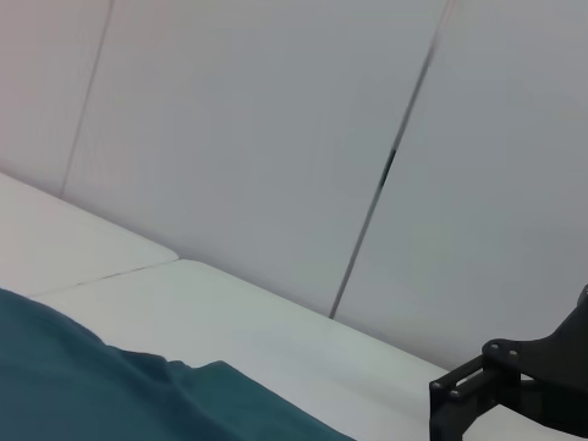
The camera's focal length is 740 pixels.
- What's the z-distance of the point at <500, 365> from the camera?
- about 401 millimetres
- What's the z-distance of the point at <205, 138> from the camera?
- about 844 millimetres
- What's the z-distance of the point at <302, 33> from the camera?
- about 798 millimetres
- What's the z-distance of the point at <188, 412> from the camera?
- about 474 millimetres
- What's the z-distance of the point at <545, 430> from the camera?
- about 703 millimetres
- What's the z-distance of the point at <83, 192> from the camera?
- about 904 millimetres
